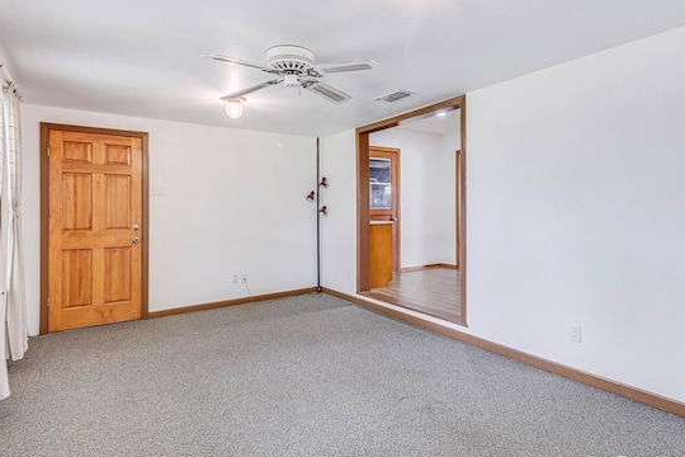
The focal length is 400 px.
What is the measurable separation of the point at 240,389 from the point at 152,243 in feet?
8.56

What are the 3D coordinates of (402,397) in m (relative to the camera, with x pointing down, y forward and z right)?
(1.13, 2.65, 0.41)

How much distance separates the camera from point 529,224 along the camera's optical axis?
10.4 ft

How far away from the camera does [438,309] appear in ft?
14.4

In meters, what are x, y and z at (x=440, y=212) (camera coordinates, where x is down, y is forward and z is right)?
(-0.31, 7.66, 1.92)

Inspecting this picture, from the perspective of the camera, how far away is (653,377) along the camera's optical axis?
2458 millimetres

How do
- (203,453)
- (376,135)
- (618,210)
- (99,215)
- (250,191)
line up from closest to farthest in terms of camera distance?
1. (203,453)
2. (618,210)
3. (99,215)
4. (250,191)
5. (376,135)

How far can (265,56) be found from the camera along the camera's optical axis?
2.75 meters

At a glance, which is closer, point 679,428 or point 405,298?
point 679,428

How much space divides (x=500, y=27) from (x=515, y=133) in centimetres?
114

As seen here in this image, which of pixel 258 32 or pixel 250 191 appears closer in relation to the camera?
pixel 258 32

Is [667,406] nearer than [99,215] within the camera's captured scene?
Yes

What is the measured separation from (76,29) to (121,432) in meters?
2.37

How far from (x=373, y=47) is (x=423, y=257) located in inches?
211

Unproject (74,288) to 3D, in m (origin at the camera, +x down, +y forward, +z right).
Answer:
(0.64, 4.39, -2.85)

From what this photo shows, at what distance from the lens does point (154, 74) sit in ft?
10.5

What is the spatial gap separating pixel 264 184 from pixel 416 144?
3.18m

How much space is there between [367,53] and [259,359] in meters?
2.56

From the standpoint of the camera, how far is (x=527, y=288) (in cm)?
320

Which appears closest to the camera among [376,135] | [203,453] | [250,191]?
[203,453]

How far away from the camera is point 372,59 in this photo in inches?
112

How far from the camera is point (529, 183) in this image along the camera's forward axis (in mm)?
3163

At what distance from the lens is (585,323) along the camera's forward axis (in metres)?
2.81
